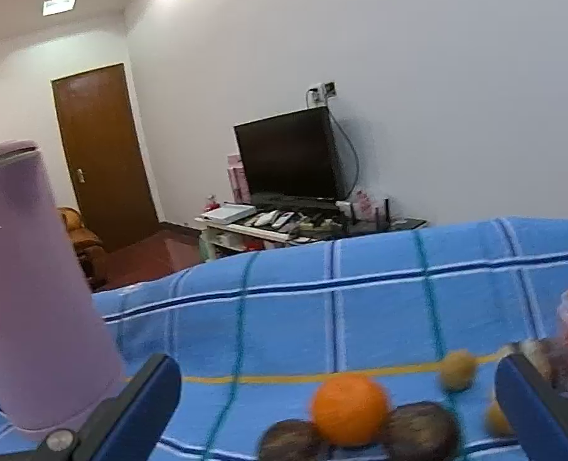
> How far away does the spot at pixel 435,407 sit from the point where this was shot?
17.8 cm or so.
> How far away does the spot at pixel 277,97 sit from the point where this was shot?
208.8 cm or so.
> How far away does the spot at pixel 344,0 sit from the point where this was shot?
150.9 cm or so.
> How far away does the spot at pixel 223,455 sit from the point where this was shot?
20.8 cm or so.
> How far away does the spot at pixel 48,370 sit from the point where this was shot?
24.7 cm or so.
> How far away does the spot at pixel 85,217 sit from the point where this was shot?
393.9 cm or so.
